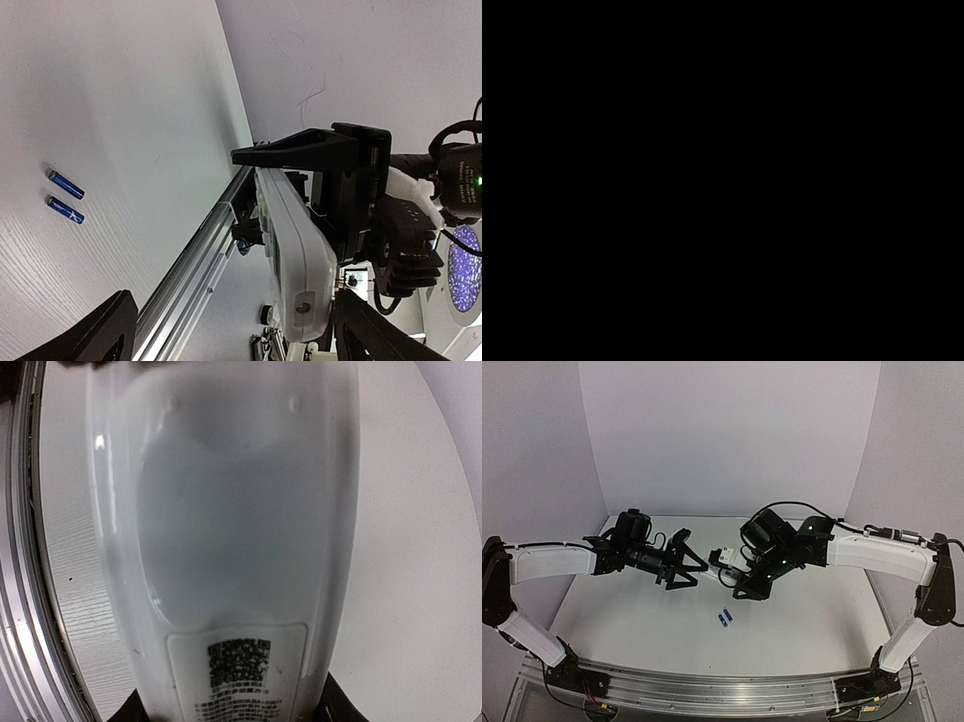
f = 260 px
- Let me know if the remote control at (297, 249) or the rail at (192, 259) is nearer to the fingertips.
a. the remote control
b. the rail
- a.
